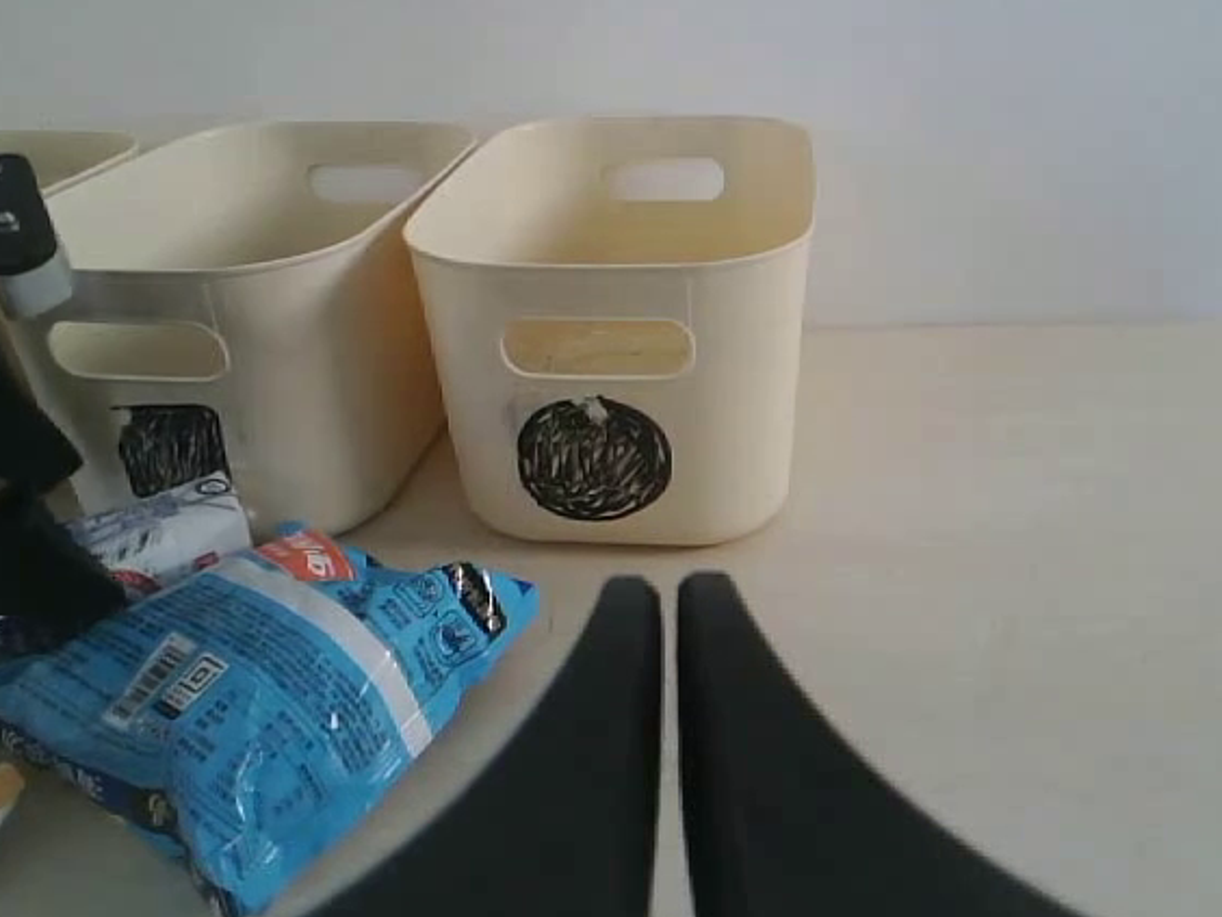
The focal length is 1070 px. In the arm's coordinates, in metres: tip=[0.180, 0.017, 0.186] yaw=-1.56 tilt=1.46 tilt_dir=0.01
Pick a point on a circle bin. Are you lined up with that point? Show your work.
Circle bin: pixel (614, 289)
Spot straight below the gripper: below the image
Error right in the image ≈ -0.021 m
Error up in the image ≈ 0.290 m
Image right, in the arm's axes = (cos(yaw), sin(yaw)) = (cos(-1.56), sin(-1.56)) = (0.011, -1.000)
Image up, in the arm's axes = (-sin(yaw), cos(yaw)) = (1.000, 0.011)
Move = error right * image right + error up * image up = -0.021 * (0.011, -1.000) + 0.290 * (1.000, 0.011) = (0.290, 0.024) m
Goal = tip + move = (0.180, 0.017) + (0.290, 0.024) = (0.470, 0.041) m
Length of the move = sqrt(0.290^2 + 0.024^2) = 0.291 m
Lined up (within 0.02 m)? 0.291 >= 0.02, so no
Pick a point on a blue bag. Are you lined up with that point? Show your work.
Blue bag: pixel (241, 712)
Spot straight below the gripper: below the image
Error right in the image ≈ -0.134 m
Error up in the image ≈ 0.155 m
Image right, in the arm's axes = (cos(yaw), sin(yaw)) = (cos(-1.56), sin(-1.56)) = (0.011, -1.000)
Image up, in the arm's axes = (-sin(yaw), cos(yaw)) = (1.000, 0.011)
Move = error right * image right + error up * image up = -0.134 * (0.011, -1.000) + 0.155 * (1.000, 0.011) = (0.154, 0.136) m
Goal = tip + move = (0.180, 0.017) + (0.154, 0.136) = (0.334, 0.153) m
Length of the move = sqrt(0.154^2 + 0.136^2) = 0.205 m
Lined up (within 0.02 m)? 0.205 >= 0.02, so no
